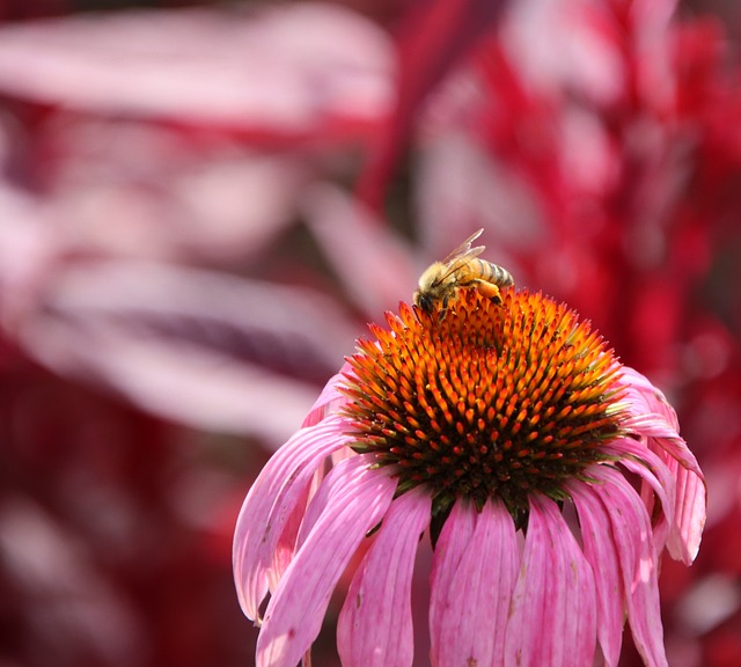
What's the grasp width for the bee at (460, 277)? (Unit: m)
0.005
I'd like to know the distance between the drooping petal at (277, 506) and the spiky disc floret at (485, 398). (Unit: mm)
29
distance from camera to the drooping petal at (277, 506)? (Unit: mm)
199
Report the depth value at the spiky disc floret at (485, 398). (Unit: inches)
8.3
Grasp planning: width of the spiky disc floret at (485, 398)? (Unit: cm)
3.2
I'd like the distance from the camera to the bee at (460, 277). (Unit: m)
0.226
